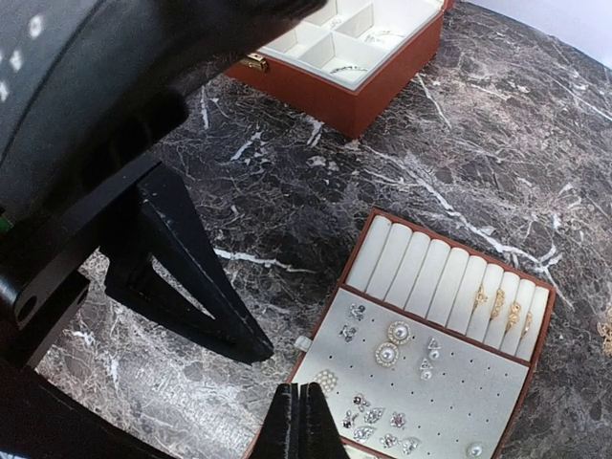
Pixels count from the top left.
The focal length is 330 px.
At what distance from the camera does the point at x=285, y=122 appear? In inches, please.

The point at x=285, y=122 lies at roughly 11.9 in from the camera.

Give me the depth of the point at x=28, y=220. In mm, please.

The point at x=28, y=220 lies at roughly 62 mm from the camera.

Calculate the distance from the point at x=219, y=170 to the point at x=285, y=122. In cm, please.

The actual distance between the point at x=219, y=170 and the point at x=285, y=122 is close to 7.8 cm.

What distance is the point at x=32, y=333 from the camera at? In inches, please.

From the lens, the point at x=32, y=333 is about 3.1 in away.

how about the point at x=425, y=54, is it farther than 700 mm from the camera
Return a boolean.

false

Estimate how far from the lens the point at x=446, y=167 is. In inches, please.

The point at x=446, y=167 appears at a camera distance of 10.3 in.

